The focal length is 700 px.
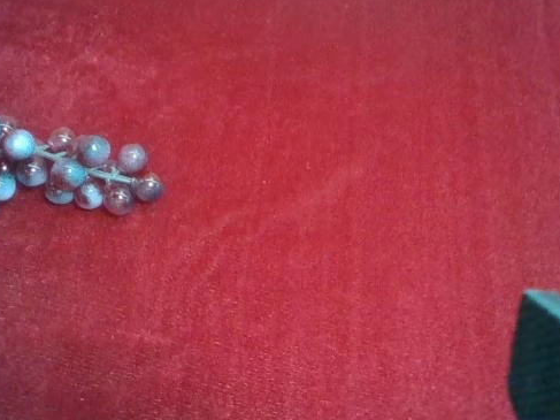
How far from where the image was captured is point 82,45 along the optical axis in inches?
19.37

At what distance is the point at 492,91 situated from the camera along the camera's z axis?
0.474m

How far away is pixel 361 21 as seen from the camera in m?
0.508

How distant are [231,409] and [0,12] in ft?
1.106

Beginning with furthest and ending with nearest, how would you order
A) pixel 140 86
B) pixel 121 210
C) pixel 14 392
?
pixel 140 86 > pixel 121 210 > pixel 14 392

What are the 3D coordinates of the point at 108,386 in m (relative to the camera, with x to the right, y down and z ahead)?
(-0.088, 0.090, 0.362)

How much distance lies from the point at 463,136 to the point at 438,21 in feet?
0.341

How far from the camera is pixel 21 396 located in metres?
0.359

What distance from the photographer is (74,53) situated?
1.600 feet

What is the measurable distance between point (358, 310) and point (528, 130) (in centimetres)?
17.2

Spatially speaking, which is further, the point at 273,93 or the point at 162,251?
the point at 273,93

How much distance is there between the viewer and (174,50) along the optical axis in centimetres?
49.0

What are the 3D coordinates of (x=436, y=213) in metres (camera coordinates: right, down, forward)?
(0.093, 0.002, 0.423)

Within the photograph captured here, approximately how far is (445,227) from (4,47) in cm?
32.2

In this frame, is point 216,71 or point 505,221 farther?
point 216,71

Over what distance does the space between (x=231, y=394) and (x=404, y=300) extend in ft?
0.352

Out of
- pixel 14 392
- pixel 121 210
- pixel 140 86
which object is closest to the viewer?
pixel 14 392

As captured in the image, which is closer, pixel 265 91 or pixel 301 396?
pixel 301 396

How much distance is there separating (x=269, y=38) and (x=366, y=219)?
0.525 feet

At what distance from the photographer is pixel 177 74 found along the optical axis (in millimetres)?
479

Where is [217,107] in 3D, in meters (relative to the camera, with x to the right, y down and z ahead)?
(-0.041, -0.067, 0.463)

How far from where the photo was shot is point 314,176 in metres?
0.435

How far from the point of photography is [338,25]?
19.88 inches
